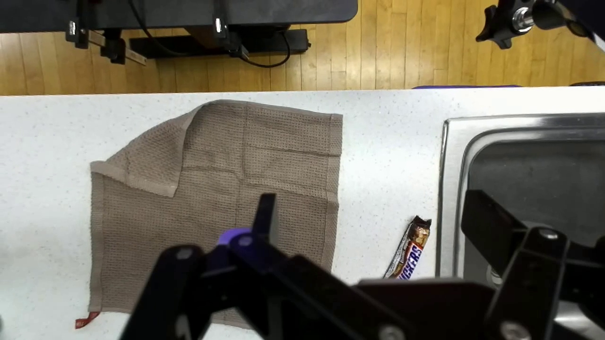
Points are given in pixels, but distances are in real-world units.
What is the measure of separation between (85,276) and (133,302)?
0.258 feet

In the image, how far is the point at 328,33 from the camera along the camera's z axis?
130.6 cm

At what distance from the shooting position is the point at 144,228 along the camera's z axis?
496 mm

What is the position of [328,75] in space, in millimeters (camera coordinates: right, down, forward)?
(89, -349, 1331)

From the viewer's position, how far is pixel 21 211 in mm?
478

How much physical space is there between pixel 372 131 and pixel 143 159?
1.065ft

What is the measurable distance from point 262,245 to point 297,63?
1275 millimetres

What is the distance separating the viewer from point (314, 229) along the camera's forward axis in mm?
512

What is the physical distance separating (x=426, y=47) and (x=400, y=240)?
1.036 m

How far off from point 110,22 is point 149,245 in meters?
0.334

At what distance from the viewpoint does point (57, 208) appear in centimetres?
48.1

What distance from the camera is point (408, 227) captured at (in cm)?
52.7

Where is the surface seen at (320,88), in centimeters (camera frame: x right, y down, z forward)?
(5.8, -30.1, 133.6)

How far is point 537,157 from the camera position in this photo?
1.939 ft

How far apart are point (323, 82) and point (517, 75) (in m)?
0.781

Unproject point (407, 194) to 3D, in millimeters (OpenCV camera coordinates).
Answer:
(155, 44, 525)

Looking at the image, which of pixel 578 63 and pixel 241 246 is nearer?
pixel 241 246

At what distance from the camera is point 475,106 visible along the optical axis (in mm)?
513

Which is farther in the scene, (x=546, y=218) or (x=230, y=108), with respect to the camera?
(x=546, y=218)

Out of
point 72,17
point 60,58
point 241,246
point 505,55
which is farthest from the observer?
point 505,55

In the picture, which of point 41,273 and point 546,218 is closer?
point 41,273

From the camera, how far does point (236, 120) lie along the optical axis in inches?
18.97

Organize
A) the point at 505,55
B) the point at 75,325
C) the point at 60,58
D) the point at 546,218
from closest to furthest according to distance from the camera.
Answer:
the point at 75,325 < the point at 546,218 < the point at 60,58 < the point at 505,55
